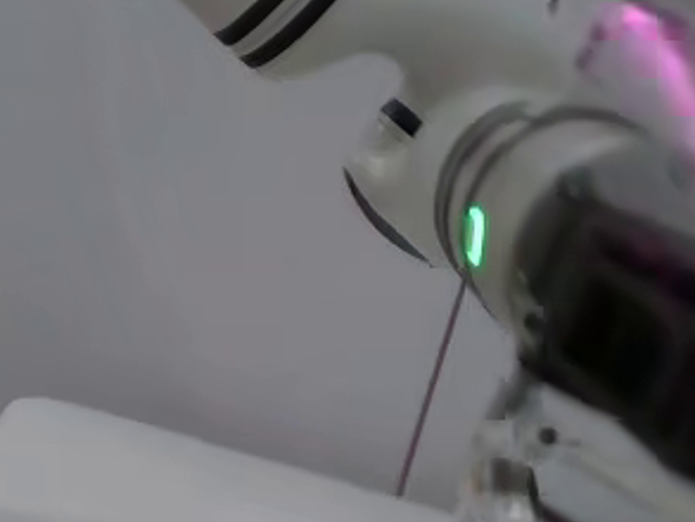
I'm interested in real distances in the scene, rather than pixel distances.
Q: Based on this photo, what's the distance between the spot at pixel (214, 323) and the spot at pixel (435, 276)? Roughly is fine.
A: 13 centimeters.
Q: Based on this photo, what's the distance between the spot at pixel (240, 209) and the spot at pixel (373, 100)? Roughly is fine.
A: 10 centimeters.
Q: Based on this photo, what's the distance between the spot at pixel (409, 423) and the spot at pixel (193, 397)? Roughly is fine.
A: 12 centimeters.
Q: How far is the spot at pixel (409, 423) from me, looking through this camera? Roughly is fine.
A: 82 centimeters.
